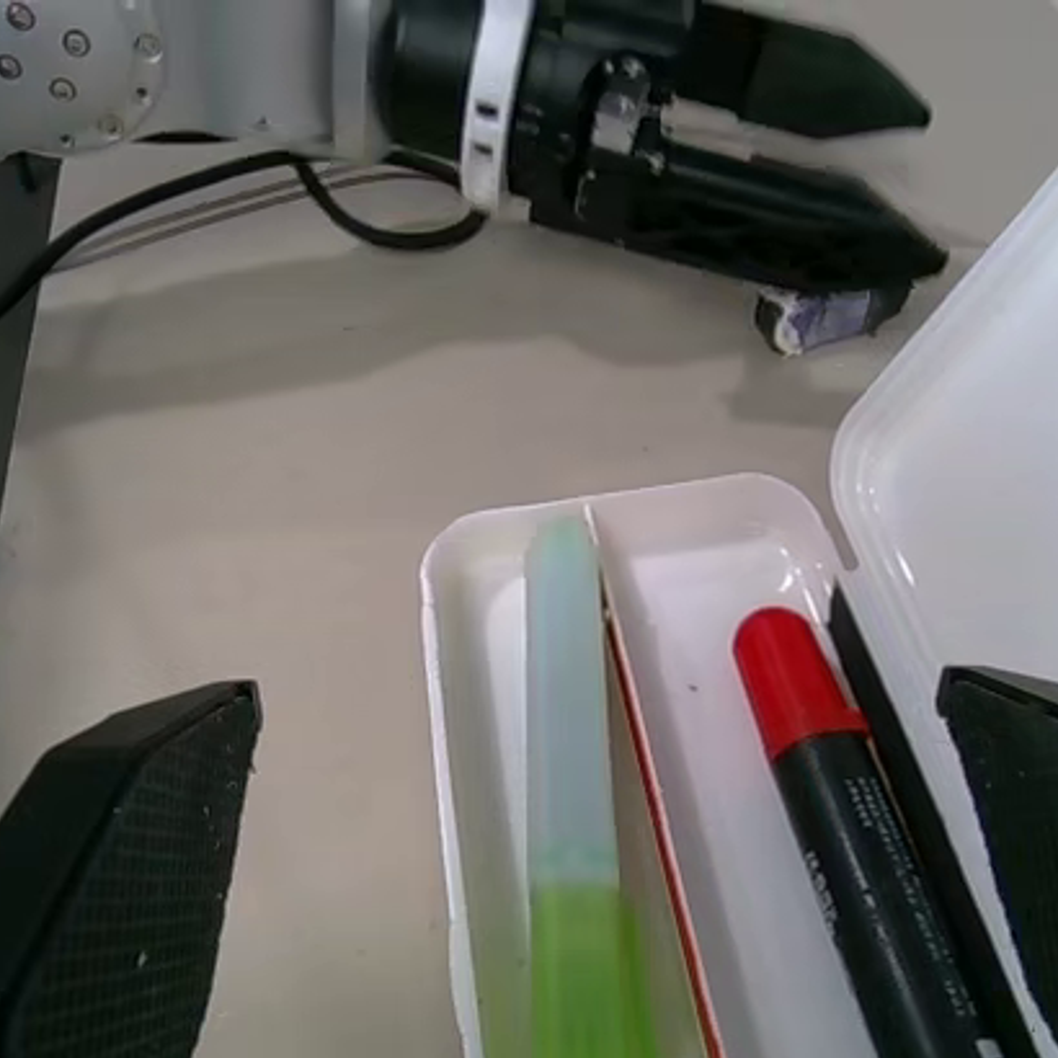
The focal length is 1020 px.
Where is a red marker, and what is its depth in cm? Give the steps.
Pixel: (865, 814)
Endpoints: (839, 951), (937, 912)
Size in the image = √((937 − 839)² + (951 − 912)²) = 105 px
Real size ≈ 1.7 cm
Depth = focal length × real size / size in the image = 1020 × 1.7 / 105 = 16.5 cm
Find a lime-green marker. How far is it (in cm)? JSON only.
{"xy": [579, 912], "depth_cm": 16.5}
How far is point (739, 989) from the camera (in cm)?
17.8
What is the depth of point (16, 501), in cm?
25.8
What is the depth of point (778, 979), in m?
0.178
